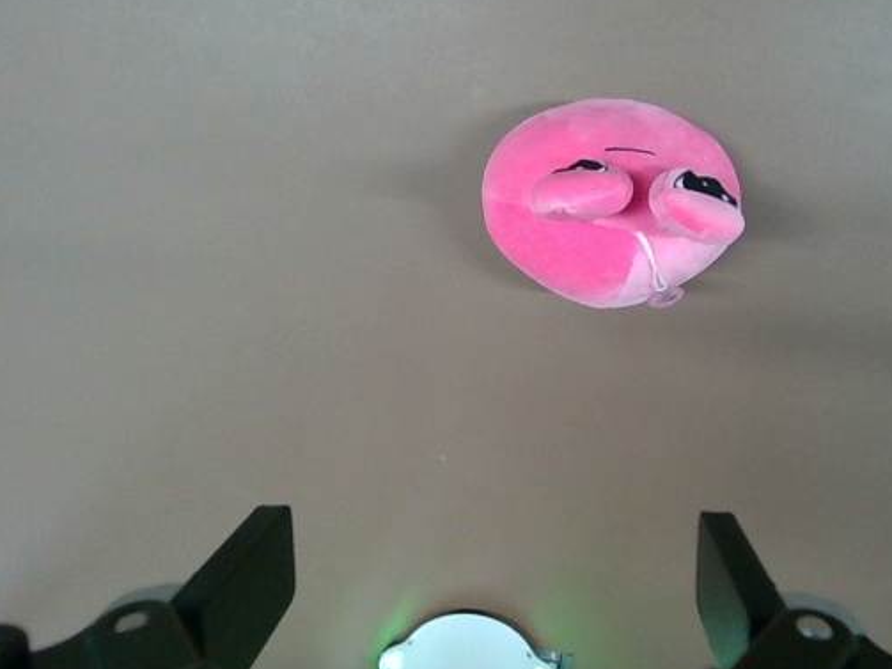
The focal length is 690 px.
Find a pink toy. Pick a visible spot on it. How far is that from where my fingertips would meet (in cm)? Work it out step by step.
Where the fingertips would meet: at (495, 554), depth ≈ 16.4 cm
Pink toy: at (610, 199), depth ≈ 39.7 cm
Forward = object depth - fingertip depth = 39.7 - 16.4 = 23.3 cm
Right of the fingertips ≈ 5.2 cm
Down from the fingertips ≈ -11.7 cm
Distance = √(forward² + right² + down²) = √(23.3² + 5.2² + (-11.7)²) = 26.6 cm
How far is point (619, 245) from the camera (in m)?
0.45
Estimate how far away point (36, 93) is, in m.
0.58
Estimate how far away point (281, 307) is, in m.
0.63
